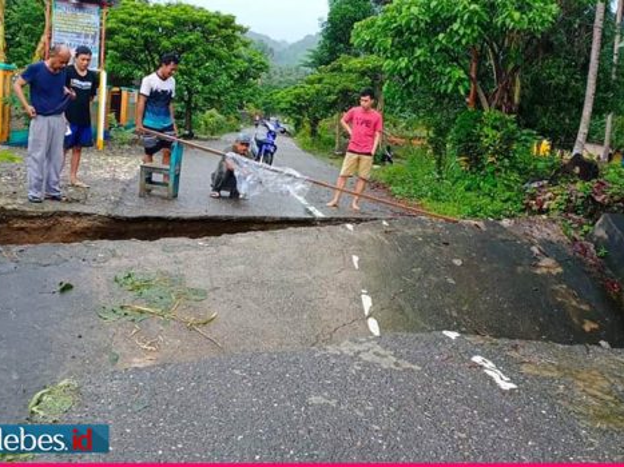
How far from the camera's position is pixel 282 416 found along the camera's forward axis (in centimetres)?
333

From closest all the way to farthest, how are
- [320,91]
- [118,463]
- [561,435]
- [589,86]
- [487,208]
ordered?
[118,463], [561,435], [487,208], [589,86], [320,91]

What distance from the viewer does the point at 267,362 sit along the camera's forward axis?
13.0 feet

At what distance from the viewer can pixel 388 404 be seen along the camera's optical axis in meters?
3.56

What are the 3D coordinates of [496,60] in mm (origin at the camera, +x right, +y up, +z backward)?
(3295, 3092, -11744)

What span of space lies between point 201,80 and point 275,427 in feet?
51.4

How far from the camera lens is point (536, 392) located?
13.0 feet

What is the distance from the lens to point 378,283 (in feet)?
19.0

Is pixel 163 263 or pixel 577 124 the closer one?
pixel 163 263

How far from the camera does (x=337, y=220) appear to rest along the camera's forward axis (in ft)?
25.2

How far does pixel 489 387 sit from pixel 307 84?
1950 cm

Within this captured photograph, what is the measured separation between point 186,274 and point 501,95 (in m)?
8.53

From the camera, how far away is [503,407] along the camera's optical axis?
3.69m

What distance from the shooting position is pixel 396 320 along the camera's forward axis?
5227 millimetres

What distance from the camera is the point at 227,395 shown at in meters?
3.51

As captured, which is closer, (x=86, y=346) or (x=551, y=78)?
(x=86, y=346)

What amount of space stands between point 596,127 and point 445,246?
30.1 meters

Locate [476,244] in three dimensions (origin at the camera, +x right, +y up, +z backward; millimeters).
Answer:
(1769, -122, -7086)

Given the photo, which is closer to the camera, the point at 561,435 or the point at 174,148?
the point at 561,435

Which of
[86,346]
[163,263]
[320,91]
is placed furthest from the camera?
[320,91]

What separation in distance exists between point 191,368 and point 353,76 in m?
17.8

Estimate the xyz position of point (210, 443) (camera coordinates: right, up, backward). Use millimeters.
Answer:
(-461, -960, -3065)

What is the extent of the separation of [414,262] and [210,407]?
3.41 metres
